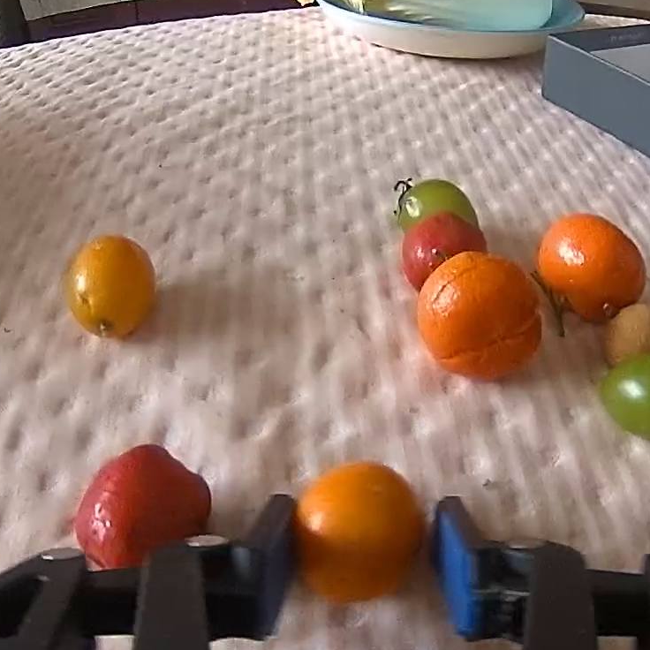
In which direction, left or right, would the red fruit at pixel (145, 500) travel across the frame if it were taken away from the middle? -> Left
If this photo were placed immediately to the right of another photo, would the orange at pixel (479, 309) be closer to the join than to this photo's outer edge? -> No
If I'm facing the camera, should I look to my left or right of the orange at pixel (479, 309) to find the red fruit at pixel (145, 500)? -> Right
